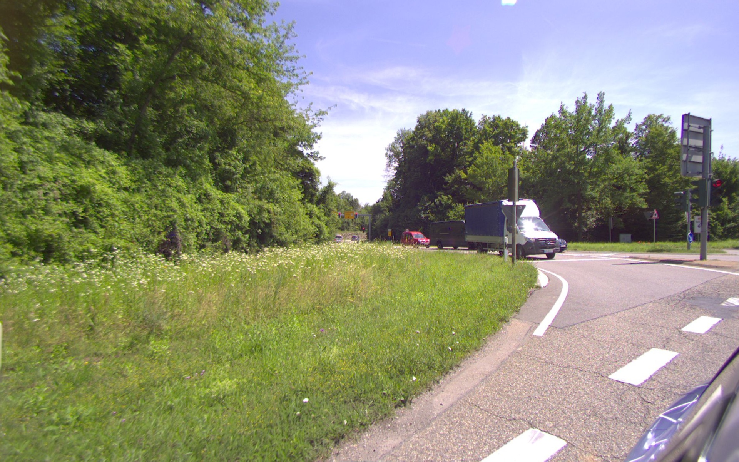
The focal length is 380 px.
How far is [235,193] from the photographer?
1540cm

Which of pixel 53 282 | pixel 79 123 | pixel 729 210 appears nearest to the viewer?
pixel 53 282

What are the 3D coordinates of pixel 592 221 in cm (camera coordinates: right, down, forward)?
(2844, -58, 4760)

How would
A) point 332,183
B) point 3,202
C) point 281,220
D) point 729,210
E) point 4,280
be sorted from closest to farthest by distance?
point 4,280 < point 3,202 < point 281,220 < point 332,183 < point 729,210

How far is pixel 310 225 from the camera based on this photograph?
1064 inches

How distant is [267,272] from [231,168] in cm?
789

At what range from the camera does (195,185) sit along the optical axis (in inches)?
498

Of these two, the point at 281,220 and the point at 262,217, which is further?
the point at 281,220

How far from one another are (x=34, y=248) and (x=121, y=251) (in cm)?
144

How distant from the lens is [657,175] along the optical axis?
148ft

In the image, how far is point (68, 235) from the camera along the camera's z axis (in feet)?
25.4

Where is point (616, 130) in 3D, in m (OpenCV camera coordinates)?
(27.56, -10.13, 41.73)

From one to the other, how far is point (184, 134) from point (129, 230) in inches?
272

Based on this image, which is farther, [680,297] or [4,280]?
[680,297]

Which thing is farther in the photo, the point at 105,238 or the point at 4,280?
the point at 105,238

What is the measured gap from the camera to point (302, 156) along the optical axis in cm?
2512

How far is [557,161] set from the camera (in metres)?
50.0

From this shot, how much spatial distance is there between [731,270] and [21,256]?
19232 millimetres

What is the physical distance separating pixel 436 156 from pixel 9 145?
67.4 m

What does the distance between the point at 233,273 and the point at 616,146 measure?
49.7 metres

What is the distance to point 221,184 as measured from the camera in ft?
52.9

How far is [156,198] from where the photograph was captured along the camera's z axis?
1085cm

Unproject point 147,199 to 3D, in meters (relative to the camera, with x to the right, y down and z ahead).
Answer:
(-6.07, -0.73, 10.69)
